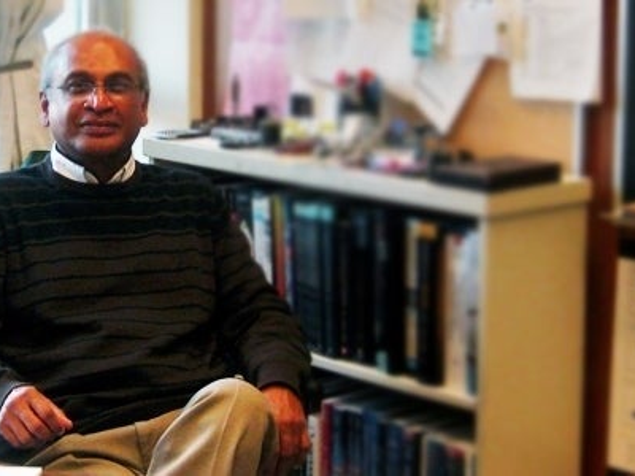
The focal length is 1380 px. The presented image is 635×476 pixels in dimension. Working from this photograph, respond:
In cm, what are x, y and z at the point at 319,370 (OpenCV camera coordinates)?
(0, 20, 214)

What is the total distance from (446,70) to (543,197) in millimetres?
250

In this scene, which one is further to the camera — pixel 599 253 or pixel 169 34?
pixel 169 34

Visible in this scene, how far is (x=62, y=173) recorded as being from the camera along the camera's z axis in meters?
2.09

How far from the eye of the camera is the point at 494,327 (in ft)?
6.06

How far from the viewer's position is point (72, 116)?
6.72ft

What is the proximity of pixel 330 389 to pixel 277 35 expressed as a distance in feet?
1.81

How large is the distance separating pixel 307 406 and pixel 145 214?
38cm

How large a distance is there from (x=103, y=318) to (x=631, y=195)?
0.78 m

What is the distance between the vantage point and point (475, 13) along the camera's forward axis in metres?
1.90

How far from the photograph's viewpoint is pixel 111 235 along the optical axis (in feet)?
6.84

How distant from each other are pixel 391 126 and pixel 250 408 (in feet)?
1.43

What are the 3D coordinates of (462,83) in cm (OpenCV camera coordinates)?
(21, -22, 196)

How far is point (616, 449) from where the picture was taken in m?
1.99

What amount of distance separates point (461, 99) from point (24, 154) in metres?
0.83

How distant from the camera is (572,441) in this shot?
2.00 metres

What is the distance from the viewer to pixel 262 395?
1956mm

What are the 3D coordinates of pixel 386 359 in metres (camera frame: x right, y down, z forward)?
(0.10, 0.17, 1.98)

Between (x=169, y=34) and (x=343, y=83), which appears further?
(x=169, y=34)

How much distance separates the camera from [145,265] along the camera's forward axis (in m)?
2.09
